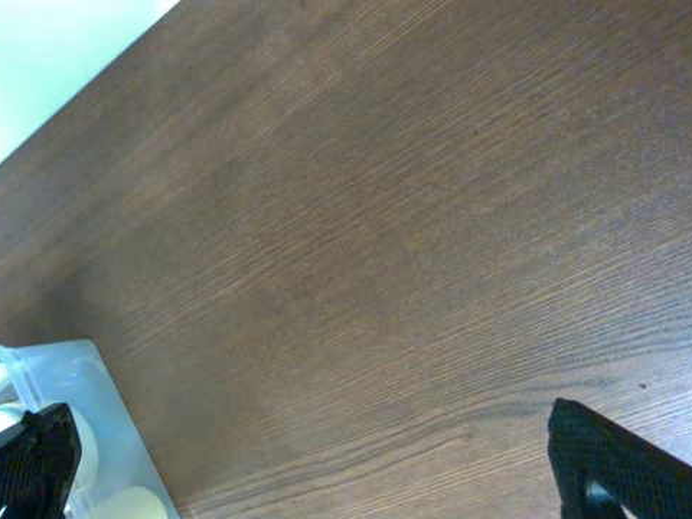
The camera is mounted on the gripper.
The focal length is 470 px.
Distance between the spot at (485, 143) and the spot at (503, 385) please
Answer in millimeters. It's about 166 mm.
What's the depth of the spot at (348, 340) in this frame? Answer in millimeters. Close to 360 mm.
Is the spot at (662, 287) located more distant from the camera compared to the spot at (16, 268)? no
What's the straight distance from the spot at (335, 114) over to the spot at (662, 287)? Answer in millimeters. My estimate is 246 mm.
How far into the scene is the spot at (635, 420), counting from the camera? Answer in millimeters. Estimated at 310 mm.
If I drew a straight line from the spot at (16, 268) to the spot at (635, 420), how long would it be? Answer in millimeters. ~551 mm
Checking: how far is the spot at (335, 114) from my camera right now? Answer in millimeters. 359 mm.
